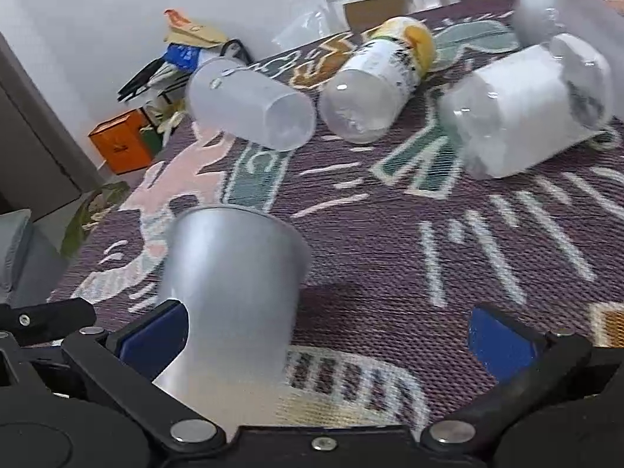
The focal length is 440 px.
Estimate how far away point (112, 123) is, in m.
2.309
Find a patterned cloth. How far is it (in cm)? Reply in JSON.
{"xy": [618, 239], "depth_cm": 19.4}
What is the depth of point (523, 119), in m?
0.225
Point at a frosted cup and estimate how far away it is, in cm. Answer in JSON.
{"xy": [230, 97], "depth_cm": 40.9}
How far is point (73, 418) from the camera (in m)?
0.053
